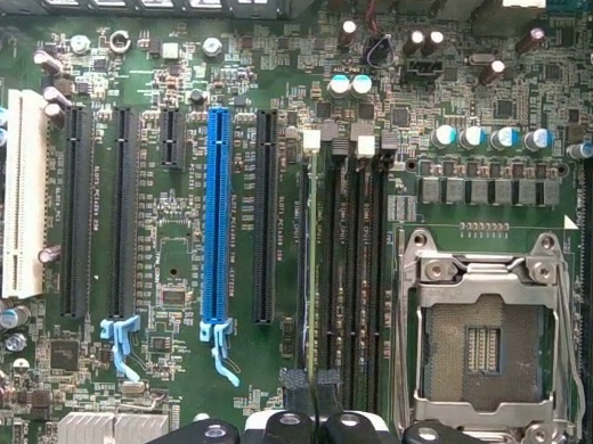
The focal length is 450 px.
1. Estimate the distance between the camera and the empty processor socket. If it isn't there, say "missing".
20 centimeters
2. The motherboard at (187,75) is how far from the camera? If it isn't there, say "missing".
20 centimeters
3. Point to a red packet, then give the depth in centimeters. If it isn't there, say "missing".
missing
